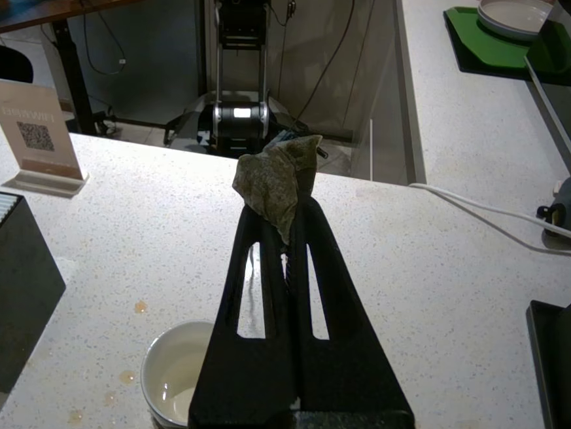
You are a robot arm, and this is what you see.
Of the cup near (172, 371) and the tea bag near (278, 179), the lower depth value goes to the tea bag.
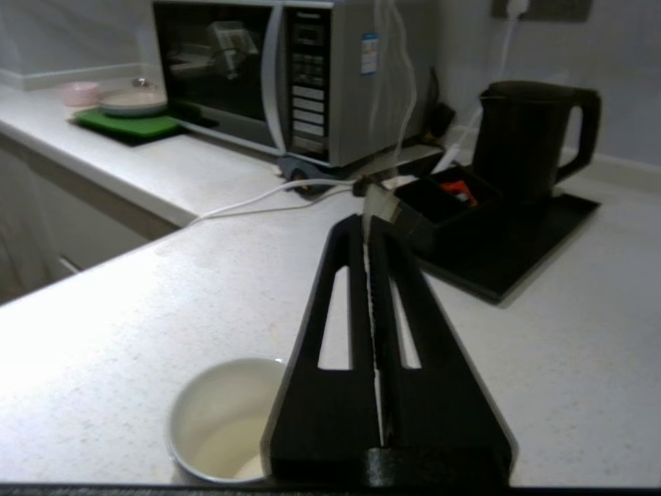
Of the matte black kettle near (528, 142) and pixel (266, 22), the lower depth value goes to the matte black kettle near (528, 142).
